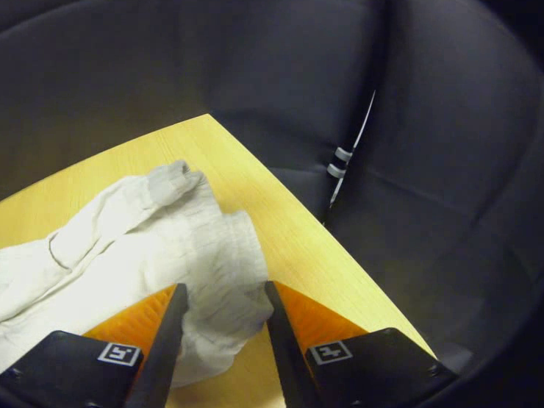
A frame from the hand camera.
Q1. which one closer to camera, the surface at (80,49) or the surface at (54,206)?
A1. The surface at (80,49).

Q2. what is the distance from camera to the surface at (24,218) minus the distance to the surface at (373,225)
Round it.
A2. -0.23 meters.

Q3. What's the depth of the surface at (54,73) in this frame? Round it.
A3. 0.12 meters.

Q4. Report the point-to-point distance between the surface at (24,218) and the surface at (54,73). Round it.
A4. 0.21 meters.

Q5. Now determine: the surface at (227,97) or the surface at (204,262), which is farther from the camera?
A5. The surface at (227,97).

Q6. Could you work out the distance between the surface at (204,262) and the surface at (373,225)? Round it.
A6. 0.34 meters.

